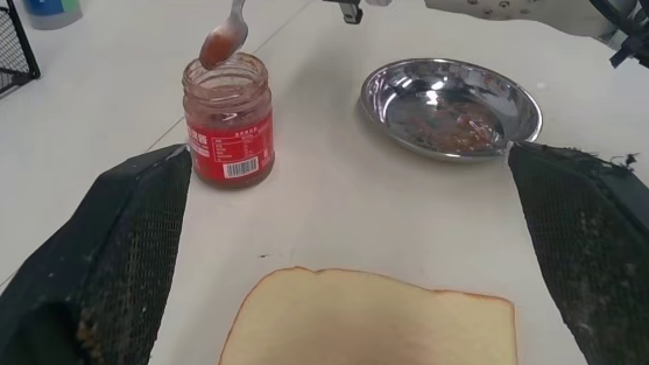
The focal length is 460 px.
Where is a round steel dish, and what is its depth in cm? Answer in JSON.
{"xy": [449, 109], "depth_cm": 38.2}
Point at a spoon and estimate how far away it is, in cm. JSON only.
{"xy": [226, 37], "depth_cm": 29.2}
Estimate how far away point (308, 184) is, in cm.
31.4
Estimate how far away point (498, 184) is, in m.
0.315
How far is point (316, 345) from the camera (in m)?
0.212
